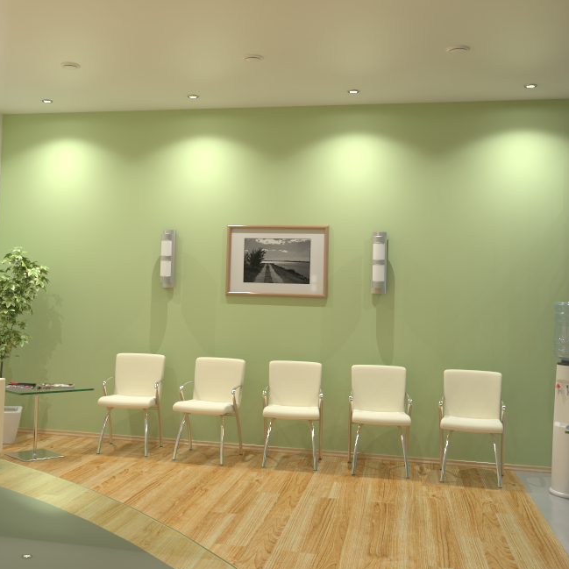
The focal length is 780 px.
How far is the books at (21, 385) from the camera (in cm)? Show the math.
Opposite edges: (7, 384), (36, 386)
True span ~ 25.6 cm
Span in the image = sqrt((36 - 7)**2 + (386 - 384)**2) = 29 px
Depth = focal length * true span / span in the image = 780 * 25.6 / 29 = 688.6 cm
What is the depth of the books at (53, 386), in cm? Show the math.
Opposite edges: (36, 386), (74, 386)
True span ~ 33.5 cm
Span in the image = 74 - 36 = 38 px
Depth = focal length * true span / span in the image = 780 * 33.5 / 38 = 687.6 cm
